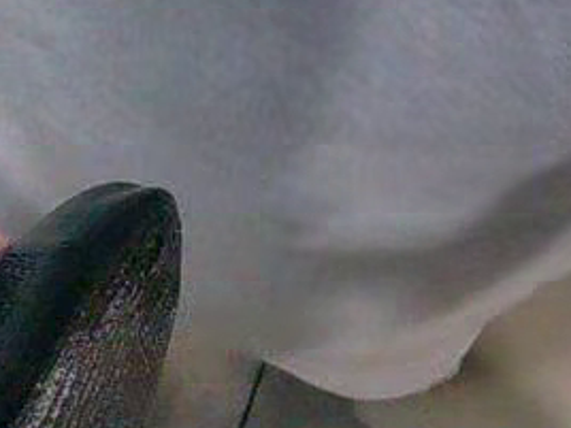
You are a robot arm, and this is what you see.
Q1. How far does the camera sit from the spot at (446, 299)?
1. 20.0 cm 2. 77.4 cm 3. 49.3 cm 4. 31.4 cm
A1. 1. 20.0 cm

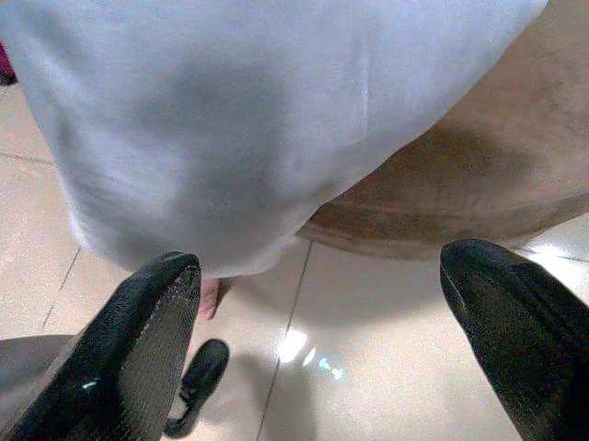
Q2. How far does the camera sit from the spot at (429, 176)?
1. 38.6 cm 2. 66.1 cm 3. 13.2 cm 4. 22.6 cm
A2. 1. 38.6 cm

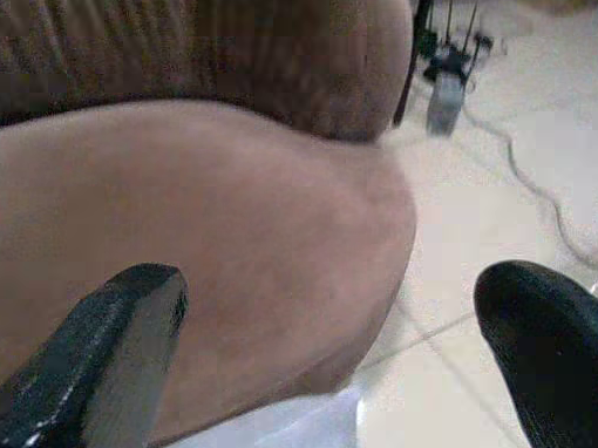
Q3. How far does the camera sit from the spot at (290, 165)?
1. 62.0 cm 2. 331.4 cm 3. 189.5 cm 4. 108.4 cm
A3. 1. 62.0 cm

